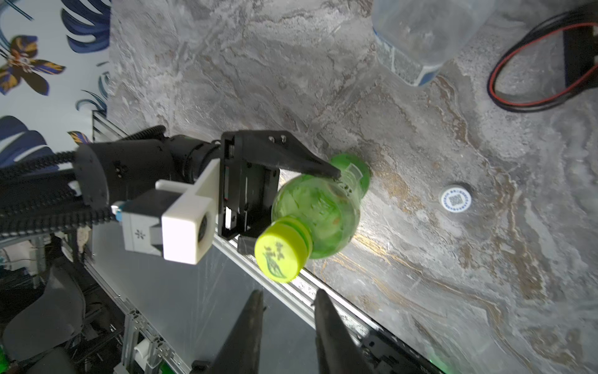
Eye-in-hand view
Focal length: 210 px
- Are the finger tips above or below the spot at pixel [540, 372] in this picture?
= above
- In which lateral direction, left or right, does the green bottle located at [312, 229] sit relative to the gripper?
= right
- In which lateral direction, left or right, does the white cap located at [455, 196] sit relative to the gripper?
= right
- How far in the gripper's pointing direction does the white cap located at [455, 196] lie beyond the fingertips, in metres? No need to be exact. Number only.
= 0.16
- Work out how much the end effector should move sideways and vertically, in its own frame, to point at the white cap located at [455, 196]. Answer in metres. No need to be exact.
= right: 0.20; down: 0.04
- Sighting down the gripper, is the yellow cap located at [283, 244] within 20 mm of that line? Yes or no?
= yes
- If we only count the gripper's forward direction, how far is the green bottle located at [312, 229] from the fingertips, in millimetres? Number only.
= 51
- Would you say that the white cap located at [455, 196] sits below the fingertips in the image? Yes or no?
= no
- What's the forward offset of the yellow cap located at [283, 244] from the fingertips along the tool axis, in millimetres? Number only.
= 27
